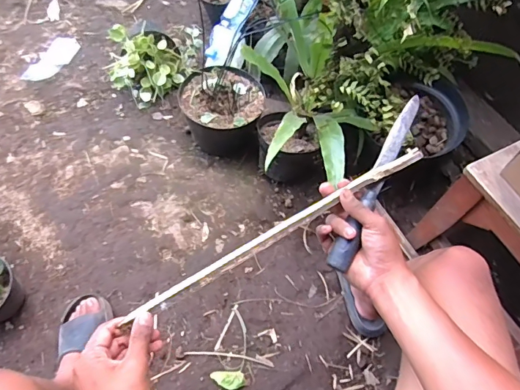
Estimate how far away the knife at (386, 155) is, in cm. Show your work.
Edge pixels: (419, 96), (334, 269)
Actual size across the view ≈ 24.9 cm
Apparent size = √((419 − 334)² + (269 − 96)²) = 193 px
Focal length ≈ 430 px
Distance = focal length × actual size ÷ apparent size = 430 × 24.9 ÷ 193 = 55.5 cm
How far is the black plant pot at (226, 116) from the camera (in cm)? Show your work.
Edge pixels: (221, 65), (221, 157)
Actual size across the view ≈ 24.6 cm
Apparent size = 157 − 65 = 92 px
Distance = focal length × actual size ÷ apparent size = 430 × 24.6 ÷ 92 = 115.0 cm
